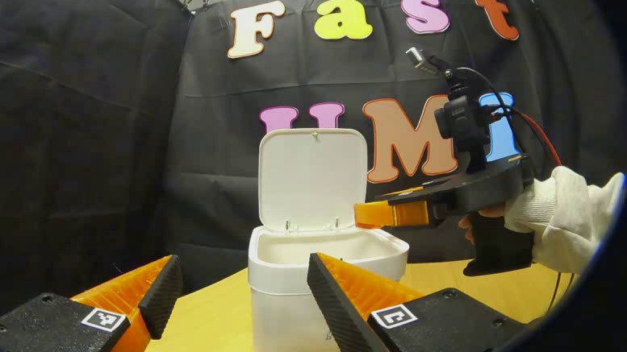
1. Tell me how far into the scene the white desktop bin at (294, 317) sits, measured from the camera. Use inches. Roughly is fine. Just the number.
11
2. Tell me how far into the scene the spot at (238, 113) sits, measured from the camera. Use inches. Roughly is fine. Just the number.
35
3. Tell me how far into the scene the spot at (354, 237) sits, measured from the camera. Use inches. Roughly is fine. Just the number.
18
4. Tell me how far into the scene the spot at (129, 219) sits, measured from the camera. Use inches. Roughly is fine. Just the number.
27
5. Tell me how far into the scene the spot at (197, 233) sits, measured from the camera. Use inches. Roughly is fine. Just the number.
38
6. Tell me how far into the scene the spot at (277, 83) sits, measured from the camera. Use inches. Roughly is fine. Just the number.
34
